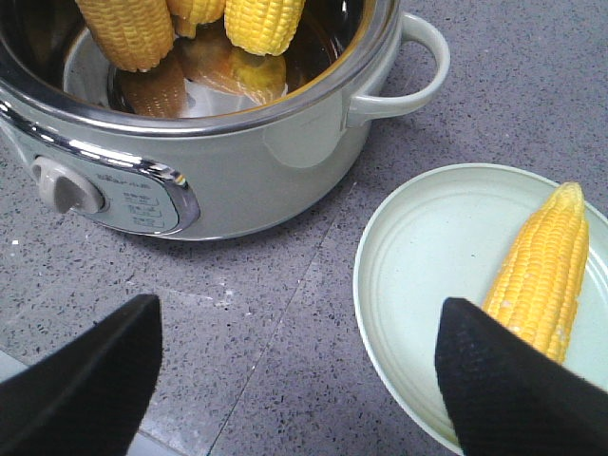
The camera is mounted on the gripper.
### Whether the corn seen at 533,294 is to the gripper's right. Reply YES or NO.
YES

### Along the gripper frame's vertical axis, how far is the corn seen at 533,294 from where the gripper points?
The up/down offset of the corn seen at 533,294 from the tool axis, in the tool frame, is 7.4 cm down.

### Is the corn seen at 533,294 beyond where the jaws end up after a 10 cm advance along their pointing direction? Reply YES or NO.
YES

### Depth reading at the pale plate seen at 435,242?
The range from the camera to the pale plate seen at 435,242 is 33.6 cm.

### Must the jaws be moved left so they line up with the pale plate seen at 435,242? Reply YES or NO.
NO

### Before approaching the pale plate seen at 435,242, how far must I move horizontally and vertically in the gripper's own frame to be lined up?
To center the pale plate seen at 435,242 on the tool axis, the gripper moves 9.5 cm to the right and 6.9 cm down.

